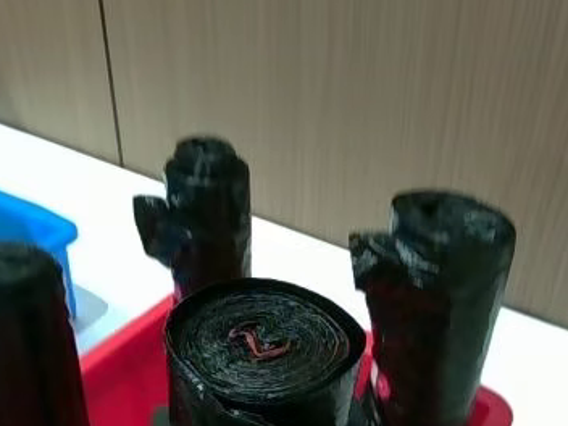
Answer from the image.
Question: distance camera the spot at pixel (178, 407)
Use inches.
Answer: Approximately 5.3 inches

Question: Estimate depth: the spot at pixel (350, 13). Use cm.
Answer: Approximately 43.4 centimeters

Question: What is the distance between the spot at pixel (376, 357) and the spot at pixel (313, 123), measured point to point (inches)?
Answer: Approximately 10.4 inches

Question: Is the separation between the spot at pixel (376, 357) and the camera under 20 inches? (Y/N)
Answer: Y

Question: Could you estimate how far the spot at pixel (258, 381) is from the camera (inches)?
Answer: Approximately 5.0 inches

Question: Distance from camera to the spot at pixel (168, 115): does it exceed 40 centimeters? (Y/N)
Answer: Y

